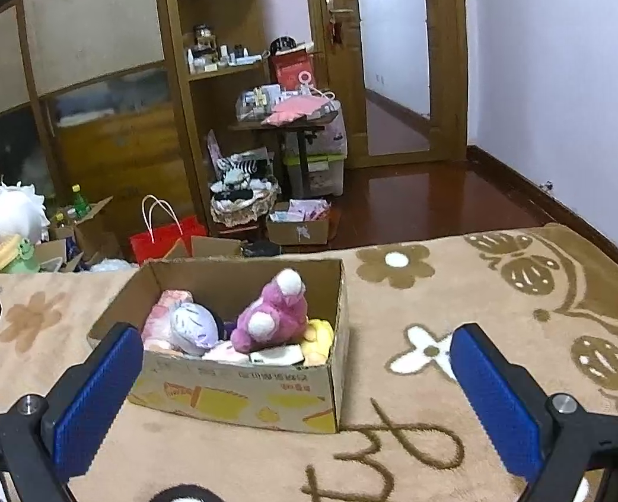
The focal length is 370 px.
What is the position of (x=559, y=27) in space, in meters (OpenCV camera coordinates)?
(1.052, -0.885, 1.031)

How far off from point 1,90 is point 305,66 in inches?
58.54

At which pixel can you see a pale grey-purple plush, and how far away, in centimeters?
(195, 329), 35.1 centimeters

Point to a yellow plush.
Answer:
(321, 339)

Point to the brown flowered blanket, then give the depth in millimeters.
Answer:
(417, 450), 287 millimeters

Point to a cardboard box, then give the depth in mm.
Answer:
(239, 397), 300 mm

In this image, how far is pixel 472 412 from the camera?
307mm

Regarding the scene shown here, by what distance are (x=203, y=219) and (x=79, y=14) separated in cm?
102.3

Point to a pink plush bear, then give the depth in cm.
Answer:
(275, 314), 28.4 cm

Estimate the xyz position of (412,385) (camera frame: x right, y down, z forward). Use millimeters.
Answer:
(107, 140, 350)

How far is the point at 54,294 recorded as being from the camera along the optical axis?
1.766ft

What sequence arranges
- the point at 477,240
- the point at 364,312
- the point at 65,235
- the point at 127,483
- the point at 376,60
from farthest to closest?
the point at 376,60 > the point at 65,235 > the point at 477,240 > the point at 364,312 > the point at 127,483

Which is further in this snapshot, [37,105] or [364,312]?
[37,105]

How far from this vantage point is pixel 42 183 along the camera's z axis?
1.438 meters

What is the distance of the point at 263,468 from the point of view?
0.293 metres

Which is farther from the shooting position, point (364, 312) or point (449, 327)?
point (364, 312)

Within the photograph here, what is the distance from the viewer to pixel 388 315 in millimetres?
445

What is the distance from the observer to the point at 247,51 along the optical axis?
54.86 inches

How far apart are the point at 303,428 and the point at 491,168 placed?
199.1cm

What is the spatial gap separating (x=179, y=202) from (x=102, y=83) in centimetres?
63.8

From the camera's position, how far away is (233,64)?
4.262 ft

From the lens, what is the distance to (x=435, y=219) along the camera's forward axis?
61.38 inches
